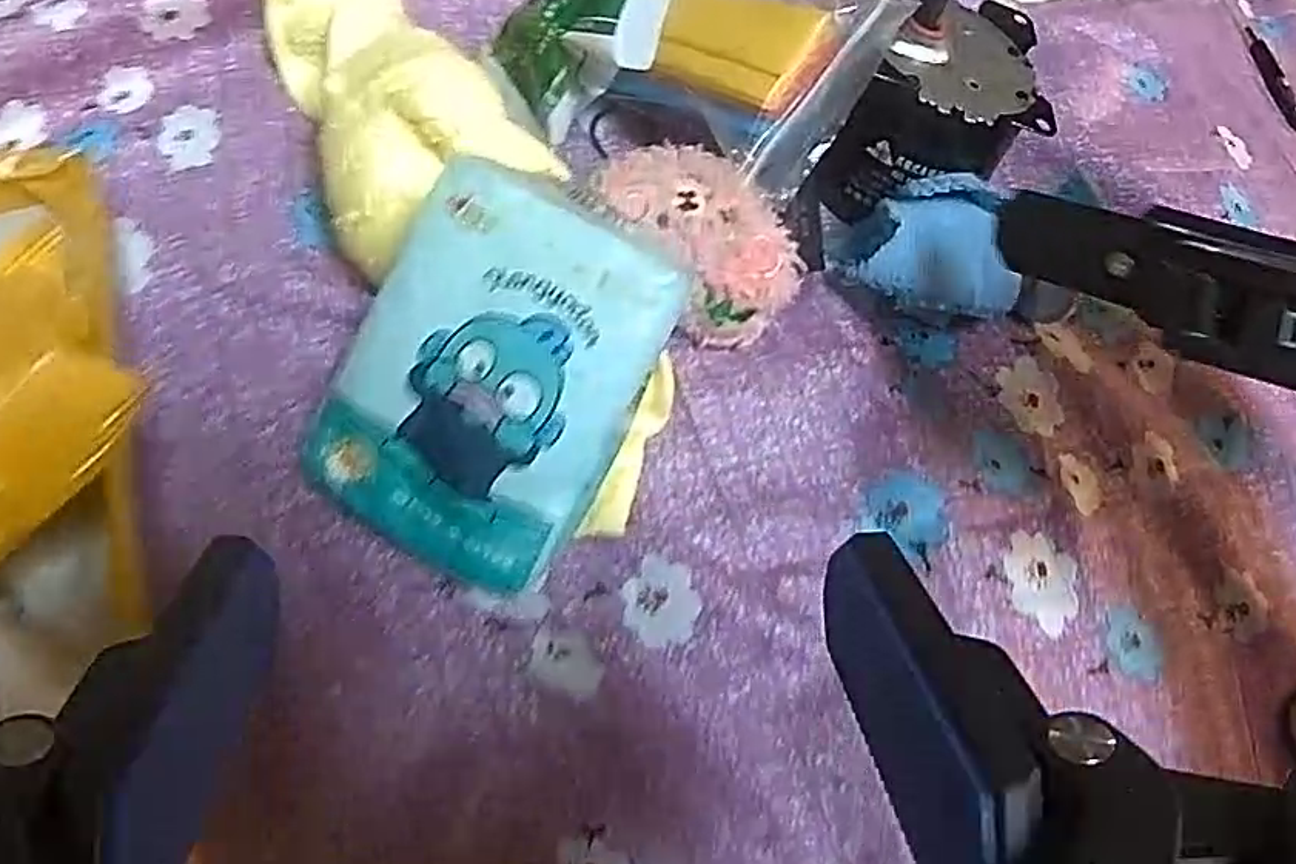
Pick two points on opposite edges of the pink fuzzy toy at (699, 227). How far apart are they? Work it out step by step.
True span ≈ 5.2 cm
Endpoints: (645, 147), (766, 325)
Apparent span = √((766 − 645)² + (325 − 147)²) = 215 px
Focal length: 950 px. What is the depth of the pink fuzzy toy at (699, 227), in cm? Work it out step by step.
Distance from the camera = focal length × true span ÷ apparent span = 950 × 5.2 ÷ 215 = 23.0 cm
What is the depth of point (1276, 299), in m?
0.123
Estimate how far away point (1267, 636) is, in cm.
20.0
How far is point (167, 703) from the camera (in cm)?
8.0
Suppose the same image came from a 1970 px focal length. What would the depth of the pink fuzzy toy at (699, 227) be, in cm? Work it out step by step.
Distance from the camera = focal length × true span ÷ apparent span = 1970 × 5.2 ÷ 215 = 47.6 cm
